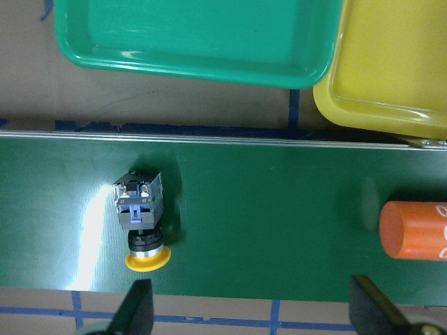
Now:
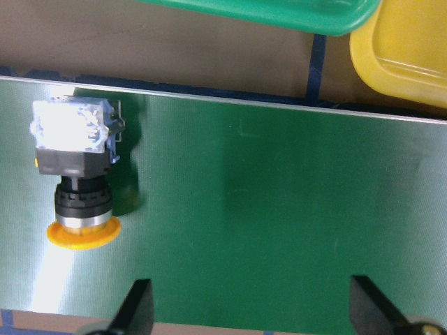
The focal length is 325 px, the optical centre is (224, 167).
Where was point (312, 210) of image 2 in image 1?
[292, 211]
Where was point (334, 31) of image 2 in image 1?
[300, 86]
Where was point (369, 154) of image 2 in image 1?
[327, 171]
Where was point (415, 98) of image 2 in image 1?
[364, 126]
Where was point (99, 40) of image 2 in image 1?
[137, 98]
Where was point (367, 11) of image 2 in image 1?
[322, 71]
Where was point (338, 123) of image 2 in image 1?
[304, 152]
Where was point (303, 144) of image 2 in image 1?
[281, 167]
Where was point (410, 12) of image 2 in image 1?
[359, 62]
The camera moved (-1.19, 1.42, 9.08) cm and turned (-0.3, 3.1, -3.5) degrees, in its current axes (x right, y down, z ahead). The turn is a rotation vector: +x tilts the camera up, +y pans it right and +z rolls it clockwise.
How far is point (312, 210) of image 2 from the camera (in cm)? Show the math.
Same point in image 1: (292, 211)
Lens distortion: small
Without the rotation = (292, 211) rotated by (0.3, -3.1, 3.5) degrees = (271, 212)
Shift in x = 271 - 312 = -41 px
Pixels from centre = 271 - 224 = 47 px
Depth = (focal length * move right - pixels from centre * move ahead) / shift = (325 * (-1.19) - 47 * 9.08) / (-41) = (-386.75 - 426.76) / (-41) = -813.51 / (-41) = 19.8 cm
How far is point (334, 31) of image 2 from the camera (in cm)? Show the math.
Same point in image 1: (300, 86)
Lens distortion: small
Without the rotation = (300, 86) rotated by (0.3, -3.1, 3.5) degrees = (287, 89)
Shift in y = 89 - 31 = 58 px
Pixels from centre = 89 - 167 = -78 px
Depth = (focal length * move down - pixels from centre * move ahead) / shift = (325 * 1.42 - (-78) * 9.08) / 58 = (461.5 - (-708.24)) / 58 = 1169.74 / 58 = 20.2 cm
